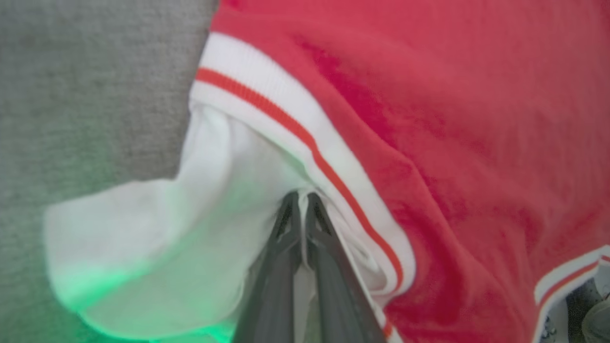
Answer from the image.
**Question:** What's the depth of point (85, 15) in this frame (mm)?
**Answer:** 70

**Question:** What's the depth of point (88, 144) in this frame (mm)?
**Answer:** 71

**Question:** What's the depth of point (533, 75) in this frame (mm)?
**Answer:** 147

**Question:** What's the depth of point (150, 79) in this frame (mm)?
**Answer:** 76

